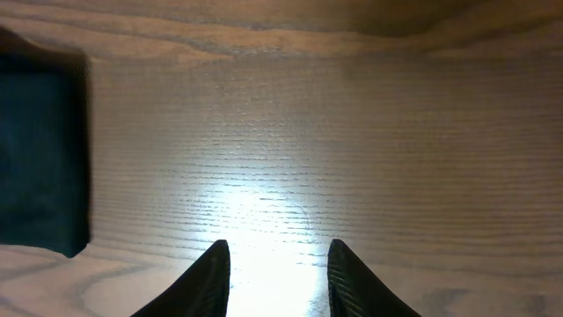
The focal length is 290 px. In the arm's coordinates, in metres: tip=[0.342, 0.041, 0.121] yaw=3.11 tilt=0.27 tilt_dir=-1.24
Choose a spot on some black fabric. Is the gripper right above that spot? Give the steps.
Black fabric: pixel (44, 146)
Going straight down, the gripper lands at: (296, 171)
Offset right in the image ~ -0.207 m
Offset up in the image ~ 0.017 m
Image right, in the arm's axes = (cos(yaw), sin(yaw)) = (cos(3.11), sin(3.11)) = (-1.000, 0.032)
Image up, in the arm's axes = (-sin(yaw), cos(yaw)) = (-0.032, -1.000)
Move = offset right * image right + offset up * image up = -0.207 * (-1.000, 0.032) + 0.017 * (-0.032, -1.000) = (0.206, -0.024) m
Target = tip + move = (0.342, 0.041) + (0.206, -0.024) = (0.548, 0.017) m
Distance to move = sqrt(0.206**2 + (-0.024)**2) = 0.207 m
Lined up (within 0.02 m)? 0.207 >= 0.02, so no
